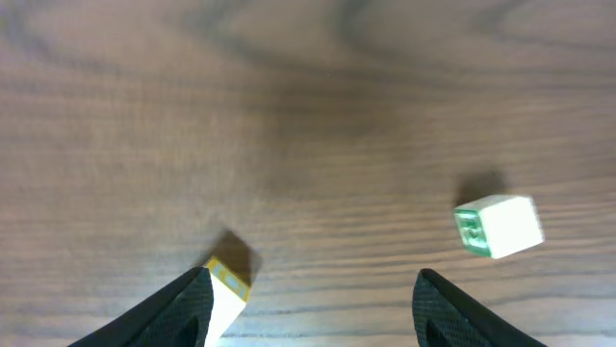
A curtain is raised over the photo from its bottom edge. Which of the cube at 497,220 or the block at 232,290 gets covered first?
The block.
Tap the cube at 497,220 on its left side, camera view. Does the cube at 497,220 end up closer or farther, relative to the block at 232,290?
Farther.
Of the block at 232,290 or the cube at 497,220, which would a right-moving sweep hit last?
The cube.
